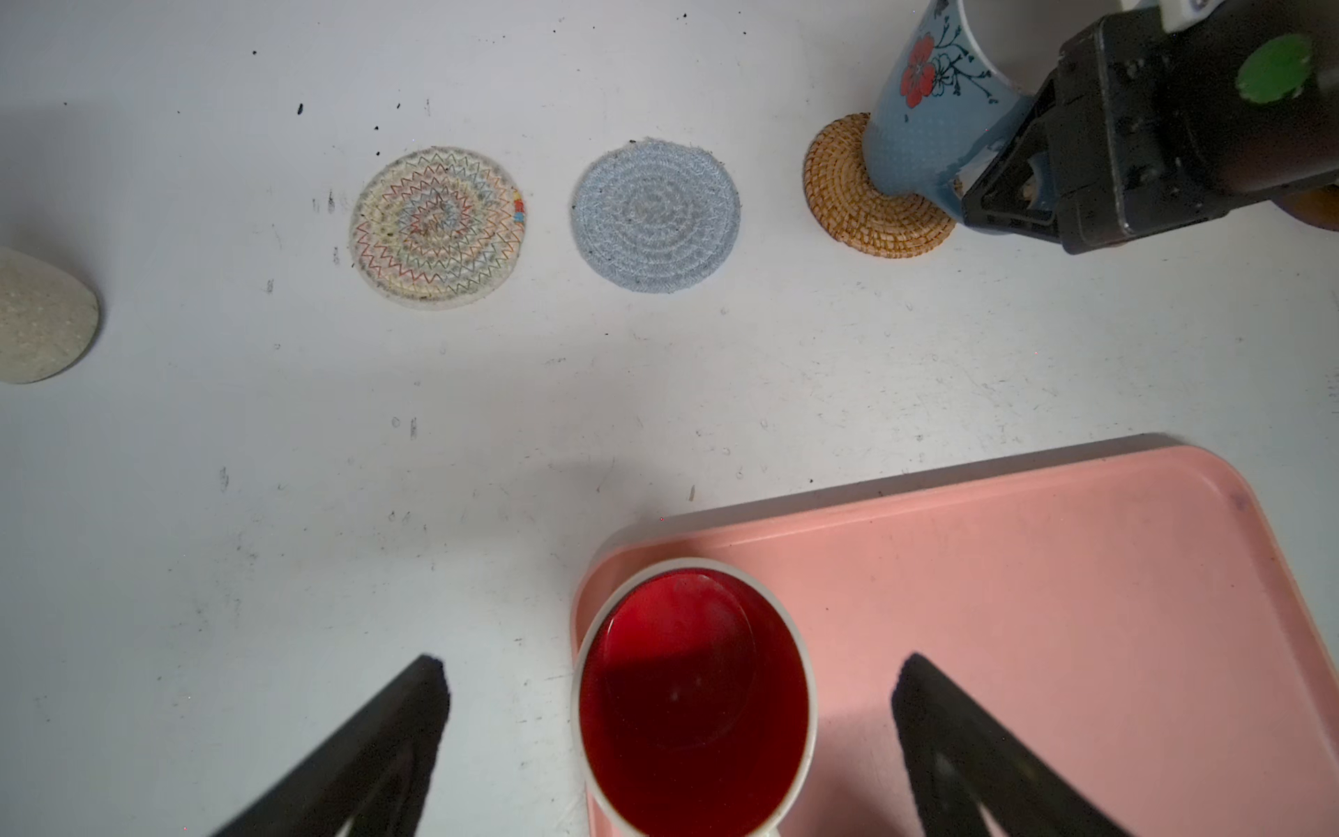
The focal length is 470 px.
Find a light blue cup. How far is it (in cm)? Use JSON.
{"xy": [932, 94], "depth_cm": 23.4}
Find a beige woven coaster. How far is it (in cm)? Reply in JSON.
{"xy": [895, 228], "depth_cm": 30.6}
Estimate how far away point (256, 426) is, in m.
0.258
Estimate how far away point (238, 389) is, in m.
0.263
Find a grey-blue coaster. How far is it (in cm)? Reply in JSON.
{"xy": [657, 199], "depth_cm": 30.2}
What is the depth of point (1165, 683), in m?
0.244
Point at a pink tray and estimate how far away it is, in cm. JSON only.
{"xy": [1090, 588], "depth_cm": 25.5}
